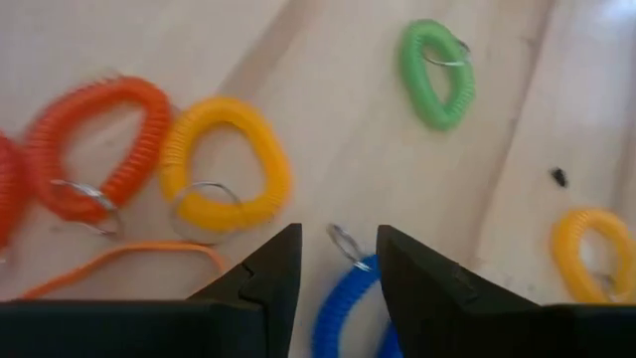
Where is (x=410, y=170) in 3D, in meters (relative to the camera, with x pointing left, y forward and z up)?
(-0.045, 0.153, 0.005)

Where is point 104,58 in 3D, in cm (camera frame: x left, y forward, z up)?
(8.5, 12.9, 4.9)

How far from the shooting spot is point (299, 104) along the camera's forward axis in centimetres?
14.6

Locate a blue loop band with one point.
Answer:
(346, 308)

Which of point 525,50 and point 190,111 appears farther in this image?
point 525,50

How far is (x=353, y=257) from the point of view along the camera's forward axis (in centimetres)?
13.6

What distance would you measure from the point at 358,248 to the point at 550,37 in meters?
0.188

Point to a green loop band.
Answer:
(436, 73)

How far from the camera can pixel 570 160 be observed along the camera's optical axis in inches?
7.17

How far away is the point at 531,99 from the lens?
185 mm

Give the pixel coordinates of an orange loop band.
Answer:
(99, 144)

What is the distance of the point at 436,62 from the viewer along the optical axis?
0.170 metres

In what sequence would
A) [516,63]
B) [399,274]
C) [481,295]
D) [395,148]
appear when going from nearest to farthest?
[481,295]
[399,274]
[395,148]
[516,63]

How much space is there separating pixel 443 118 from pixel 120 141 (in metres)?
0.144

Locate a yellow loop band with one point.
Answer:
[228,163]

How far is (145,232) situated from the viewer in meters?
0.118

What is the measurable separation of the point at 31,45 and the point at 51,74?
1.4 centimetres

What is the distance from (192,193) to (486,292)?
10.0 centimetres

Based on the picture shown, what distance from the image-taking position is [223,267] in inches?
4.79

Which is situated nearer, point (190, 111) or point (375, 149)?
point (190, 111)

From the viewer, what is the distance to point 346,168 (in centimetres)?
14.5
